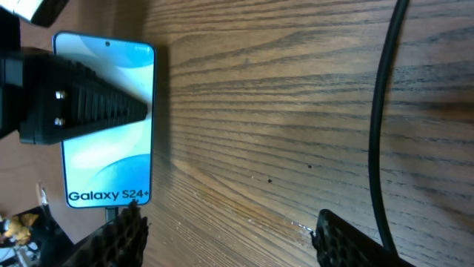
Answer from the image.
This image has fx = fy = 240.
Input: Please tell me the depth of the phone near (111, 162) as seen from the camera.
(A) 0.216 m
(B) 0.101 m
Output: (A) 0.216 m
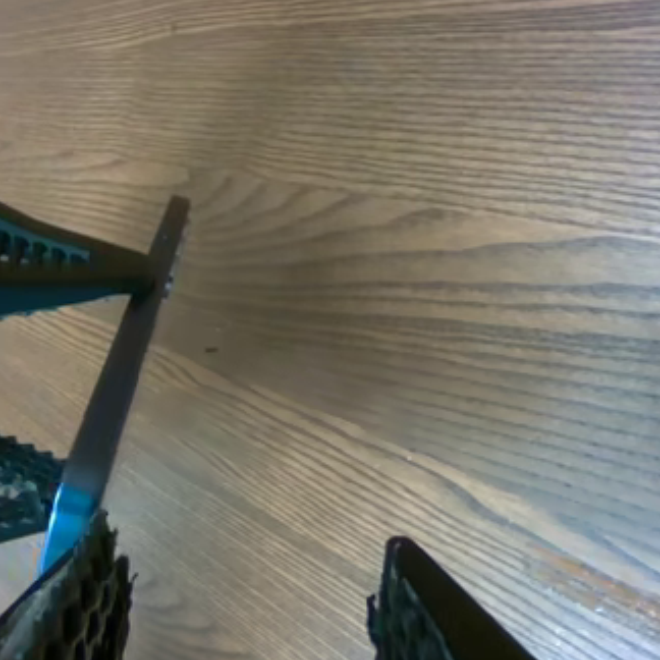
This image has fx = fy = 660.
Input: Please tell me the depth of the phone near (106, 420) as seen from the camera.
(A) 0.078 m
(B) 0.130 m
Output: (B) 0.130 m
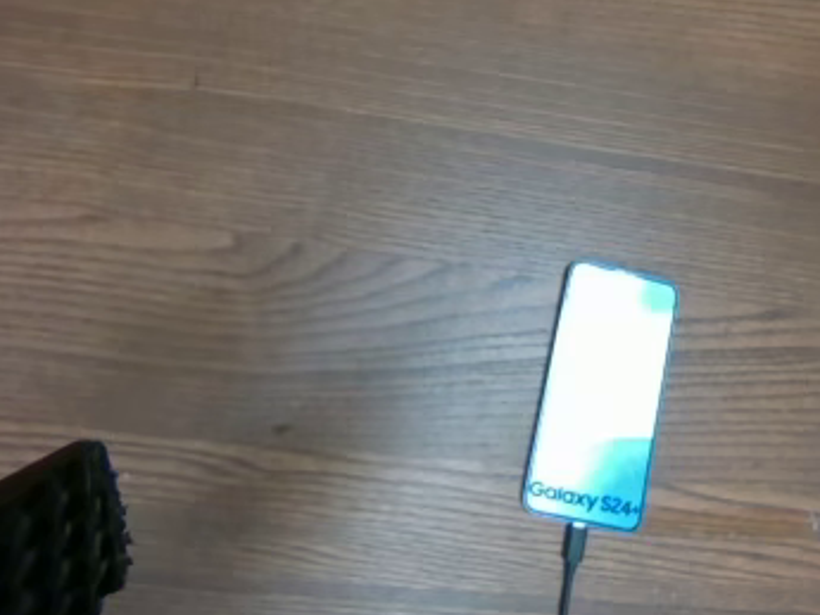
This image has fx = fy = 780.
Input: Please tell me the depth of the phone near (600, 397) as seen from the camera.
(A) 3.087 m
(B) 1.666 m
(C) 0.485 m
(D) 0.899 m
Output: (C) 0.485 m
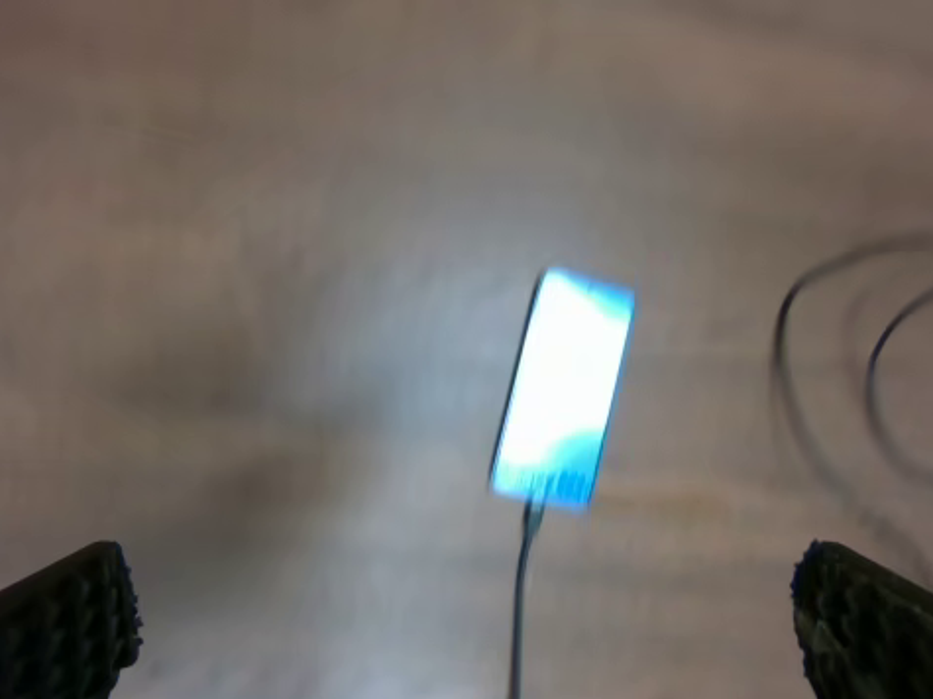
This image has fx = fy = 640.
Input: Please tell me the depth of the blurred phone near (564, 385) as seen from the camera.
(A) 0.461 m
(B) 0.651 m
Output: (A) 0.461 m
